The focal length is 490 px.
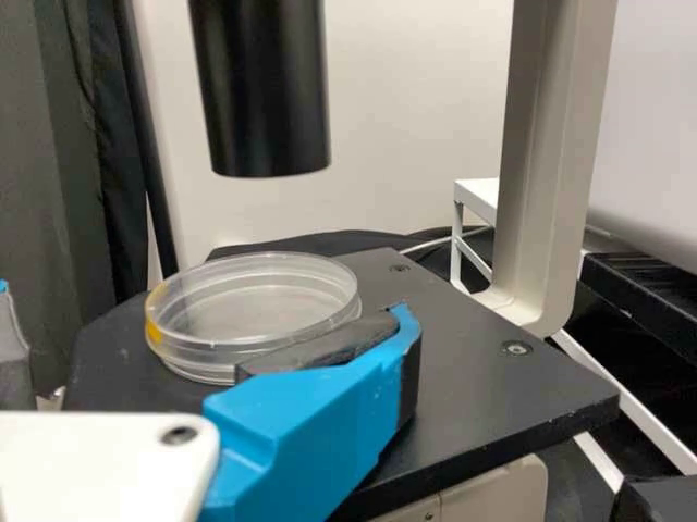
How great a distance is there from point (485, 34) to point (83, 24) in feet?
2.70

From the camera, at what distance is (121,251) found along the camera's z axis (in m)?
1.07

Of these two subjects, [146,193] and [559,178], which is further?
[146,193]

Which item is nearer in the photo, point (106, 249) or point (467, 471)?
point (467, 471)

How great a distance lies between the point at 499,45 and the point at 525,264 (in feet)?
3.30

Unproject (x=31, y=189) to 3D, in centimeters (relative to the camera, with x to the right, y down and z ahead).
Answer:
(-53.6, -11.6, 84.1)

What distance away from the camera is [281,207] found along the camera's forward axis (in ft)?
3.81

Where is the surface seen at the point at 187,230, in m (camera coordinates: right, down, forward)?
(-0.367, -0.064, 1.148)

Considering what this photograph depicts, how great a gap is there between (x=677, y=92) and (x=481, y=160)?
35.78 inches

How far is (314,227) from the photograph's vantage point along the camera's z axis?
1188mm

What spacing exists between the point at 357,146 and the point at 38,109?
0.63 metres

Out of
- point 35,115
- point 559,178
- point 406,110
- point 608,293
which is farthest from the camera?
point 406,110

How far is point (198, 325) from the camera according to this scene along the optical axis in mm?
203

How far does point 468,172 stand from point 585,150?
99.9 cm

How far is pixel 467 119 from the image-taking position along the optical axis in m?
1.15

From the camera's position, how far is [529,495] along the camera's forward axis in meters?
0.24

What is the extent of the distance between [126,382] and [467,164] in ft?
3.61

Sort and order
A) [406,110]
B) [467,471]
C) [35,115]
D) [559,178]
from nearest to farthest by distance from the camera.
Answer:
1. [467,471]
2. [559,178]
3. [35,115]
4. [406,110]

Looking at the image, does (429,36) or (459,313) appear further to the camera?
(429,36)

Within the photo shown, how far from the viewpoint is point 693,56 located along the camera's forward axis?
28.5 cm

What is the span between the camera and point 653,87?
1.051ft

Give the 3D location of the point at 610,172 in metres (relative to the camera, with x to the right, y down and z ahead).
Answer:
(0.202, -0.065, 0.375)

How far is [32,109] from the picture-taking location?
834 millimetres
